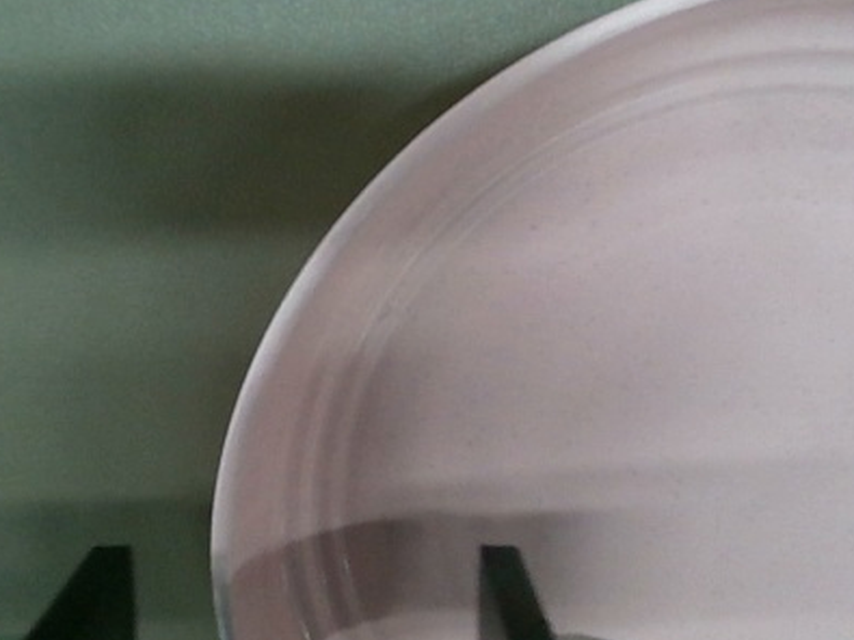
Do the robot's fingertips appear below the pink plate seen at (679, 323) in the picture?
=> yes
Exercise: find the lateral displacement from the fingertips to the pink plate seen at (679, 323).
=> right: 6.8 cm
